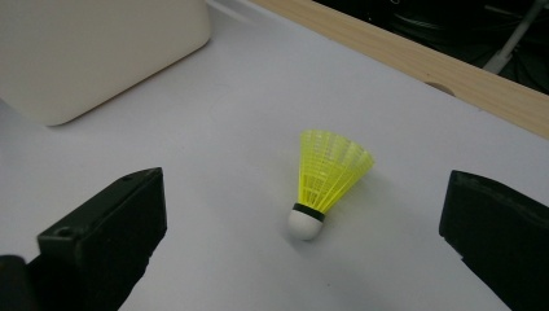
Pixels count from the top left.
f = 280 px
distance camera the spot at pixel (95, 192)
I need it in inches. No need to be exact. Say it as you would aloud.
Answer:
ten inches
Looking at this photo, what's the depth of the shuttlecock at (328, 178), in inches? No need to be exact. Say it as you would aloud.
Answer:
eight inches
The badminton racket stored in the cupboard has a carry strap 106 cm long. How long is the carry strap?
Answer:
106 cm
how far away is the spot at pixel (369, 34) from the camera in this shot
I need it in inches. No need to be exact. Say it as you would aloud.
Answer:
sixteen inches
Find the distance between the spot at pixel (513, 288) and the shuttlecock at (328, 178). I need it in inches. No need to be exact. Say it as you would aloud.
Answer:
six inches
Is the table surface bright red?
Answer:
No, it's white or pale grey.
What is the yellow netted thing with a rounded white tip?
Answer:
It's a badminton shuttlecock.
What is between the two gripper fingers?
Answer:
It's a shuttlecock.
